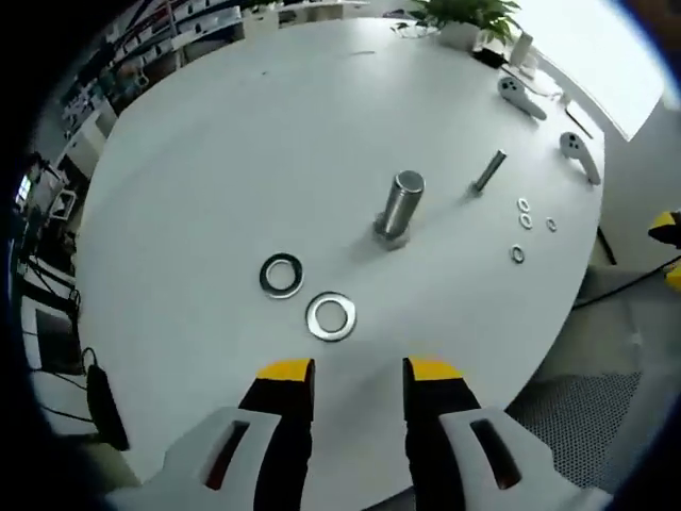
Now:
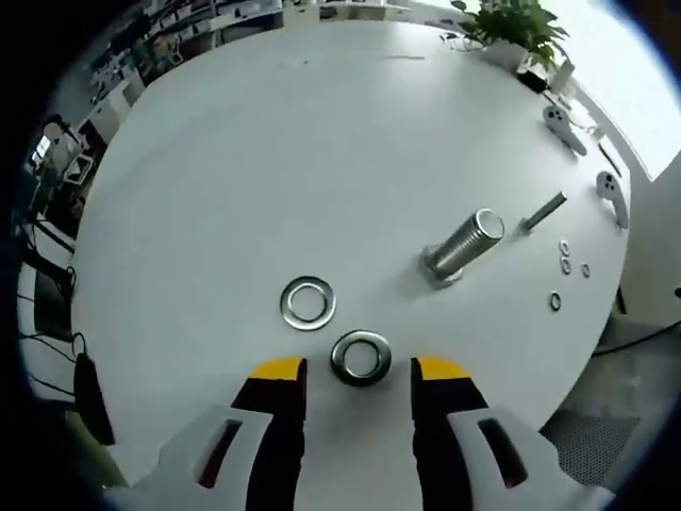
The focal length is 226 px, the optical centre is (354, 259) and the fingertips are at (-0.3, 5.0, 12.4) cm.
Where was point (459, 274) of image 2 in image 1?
[406, 235]
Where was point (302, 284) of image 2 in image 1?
[276, 261]
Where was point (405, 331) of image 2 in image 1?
[366, 290]
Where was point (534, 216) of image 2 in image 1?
[482, 177]
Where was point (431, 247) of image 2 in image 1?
[379, 214]
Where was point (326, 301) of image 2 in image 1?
[296, 272]
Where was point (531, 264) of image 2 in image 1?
[485, 223]
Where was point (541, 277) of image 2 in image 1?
[497, 234]
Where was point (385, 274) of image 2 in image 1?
[344, 242]
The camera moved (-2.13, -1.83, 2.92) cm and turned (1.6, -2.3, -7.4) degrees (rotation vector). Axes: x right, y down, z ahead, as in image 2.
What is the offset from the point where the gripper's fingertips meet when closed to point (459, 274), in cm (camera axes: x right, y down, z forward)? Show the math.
Same point in image 1: (406, 235)
Lens distortion: too large to triangulate
Estimated depth ≈ 14.1 cm
Right of the camera ≈ 7.0 cm
Down from the camera ≈ 1.0 cm
From the fingertips = (right, down, depth) - fingertips = (7.0, 1.0, 14.1) - (-0.3, 5.0, 12.4) = (7.3, -4.0, 1.7) cm
Between the fingers? no
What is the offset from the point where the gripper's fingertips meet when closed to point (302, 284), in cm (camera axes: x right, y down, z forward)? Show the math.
Same point in image 1: (276, 261)
Lens distortion: too large to triangulate
Estimated depth ≈ 14.6 cm
Right of the camera = (x - centre x) * depth / focal length = (302 - 354) * 14.6 / 226 = -3.4 cm
Down from the camera = (y - centre y) * depth / focal length = (284 - 259) * 14.6 / 226 = 1.6 cm
From the fingertips = (right, down, depth) - fingertips = (-3.4, 1.6, 14.6) - (-0.3, 5.0, 12.4) = (-3.1, -3.4, 2.2) cm
Between the fingers? no
